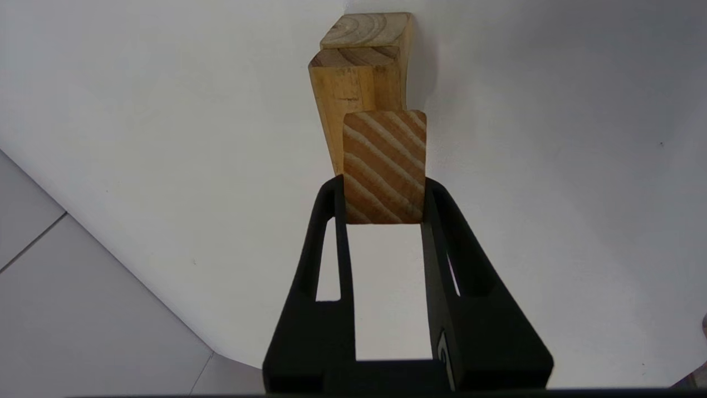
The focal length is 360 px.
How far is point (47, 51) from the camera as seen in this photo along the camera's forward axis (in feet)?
0.742

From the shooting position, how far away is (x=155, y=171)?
0.286 metres

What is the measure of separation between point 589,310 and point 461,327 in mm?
214

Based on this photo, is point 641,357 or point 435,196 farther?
point 641,357

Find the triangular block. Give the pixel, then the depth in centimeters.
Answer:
(383, 165), 10.7 centimeters

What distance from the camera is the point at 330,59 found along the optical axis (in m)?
0.121

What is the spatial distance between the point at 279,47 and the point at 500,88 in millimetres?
101

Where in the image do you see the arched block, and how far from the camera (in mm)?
[367,32], 131 mm

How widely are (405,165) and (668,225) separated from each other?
0.150 meters

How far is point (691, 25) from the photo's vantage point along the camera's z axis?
0.374ft

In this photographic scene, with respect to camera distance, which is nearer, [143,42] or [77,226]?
[143,42]

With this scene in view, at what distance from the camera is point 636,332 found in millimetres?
233

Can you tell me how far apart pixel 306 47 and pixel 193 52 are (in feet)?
0.218

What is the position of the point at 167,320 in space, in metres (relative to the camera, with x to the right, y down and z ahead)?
(-0.300, 0.197, 0.578)

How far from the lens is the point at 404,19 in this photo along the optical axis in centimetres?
13.5

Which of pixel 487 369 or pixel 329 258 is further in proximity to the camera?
pixel 329 258

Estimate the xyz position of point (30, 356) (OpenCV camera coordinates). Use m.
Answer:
(-0.358, 0.175, 0.399)

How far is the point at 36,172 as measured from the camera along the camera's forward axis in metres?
0.366

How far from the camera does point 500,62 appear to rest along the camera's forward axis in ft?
0.462

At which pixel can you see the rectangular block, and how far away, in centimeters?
(345, 92), 12.2 centimeters
